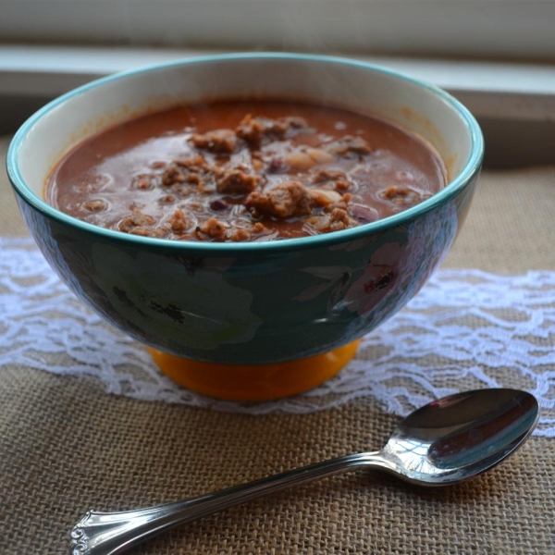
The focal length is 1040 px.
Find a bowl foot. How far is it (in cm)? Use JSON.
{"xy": [254, 375], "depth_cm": 36.0}
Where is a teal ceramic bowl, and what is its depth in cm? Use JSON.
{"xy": [248, 276], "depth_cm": 29.2}
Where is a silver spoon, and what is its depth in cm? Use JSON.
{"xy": [403, 456], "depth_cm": 32.8}
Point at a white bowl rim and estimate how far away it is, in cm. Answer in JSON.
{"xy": [254, 245], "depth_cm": 28.7}
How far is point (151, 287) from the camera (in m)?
0.302
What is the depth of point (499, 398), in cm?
34.4
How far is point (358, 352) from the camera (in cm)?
38.3
